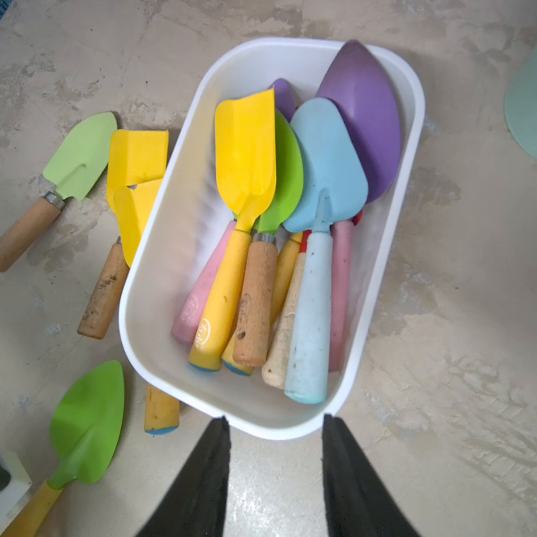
Hey, the place where the white plastic storage box seen at <191, 217> is: how would the yellow shovel seen at <245, 120> have to move to get there, in the camera's left/right, up/down and forward/back? Answer: 0.045m left, 0.071m down and 0.007m forward.
Which way along the left-right axis of the frame is the hand from the bright green shovel seen at <89, 412>? Answer: Right.
If you start at the white plastic storage box seen at <191, 217> and move toward the bright green shovel seen at <89, 412> in the picture, do you go down or up? Answer: Down.
Does 0.3m of forward motion undershoot the bright green shovel seen at <89, 412>, in terms of where the gripper's fingertips end up? Answer: No.
